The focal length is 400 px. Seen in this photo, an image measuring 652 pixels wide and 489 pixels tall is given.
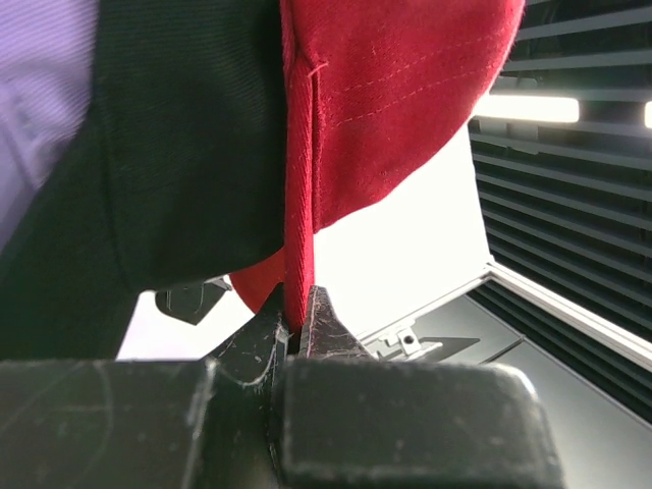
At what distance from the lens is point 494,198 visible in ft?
10.300

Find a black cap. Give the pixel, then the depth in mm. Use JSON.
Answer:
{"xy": [174, 153], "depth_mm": 98}

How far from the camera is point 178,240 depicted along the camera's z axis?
0.403ft

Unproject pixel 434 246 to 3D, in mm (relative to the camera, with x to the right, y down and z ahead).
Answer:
(289, -6, 994)

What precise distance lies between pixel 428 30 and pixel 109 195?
3.73 inches

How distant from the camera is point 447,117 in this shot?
0.404 feet

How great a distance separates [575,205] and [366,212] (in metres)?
2.128

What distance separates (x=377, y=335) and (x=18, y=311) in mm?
936

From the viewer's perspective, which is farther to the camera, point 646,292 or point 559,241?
point 559,241

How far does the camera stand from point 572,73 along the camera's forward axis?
2.273 meters

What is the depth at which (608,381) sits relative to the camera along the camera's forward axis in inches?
109.44

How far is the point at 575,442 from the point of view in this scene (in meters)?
2.605

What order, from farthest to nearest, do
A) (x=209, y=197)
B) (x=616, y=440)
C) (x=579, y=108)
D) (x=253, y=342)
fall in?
(x=616, y=440)
(x=579, y=108)
(x=209, y=197)
(x=253, y=342)

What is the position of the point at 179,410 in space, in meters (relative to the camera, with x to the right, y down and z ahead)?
(-0.012, 0.014, 0.034)

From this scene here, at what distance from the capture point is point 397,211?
0.928 metres

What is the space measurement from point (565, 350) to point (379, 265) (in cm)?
289.6

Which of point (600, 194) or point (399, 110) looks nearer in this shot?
point (399, 110)

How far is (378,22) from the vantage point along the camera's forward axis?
0.337 feet

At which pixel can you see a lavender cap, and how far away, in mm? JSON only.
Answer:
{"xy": [41, 83], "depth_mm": 81}
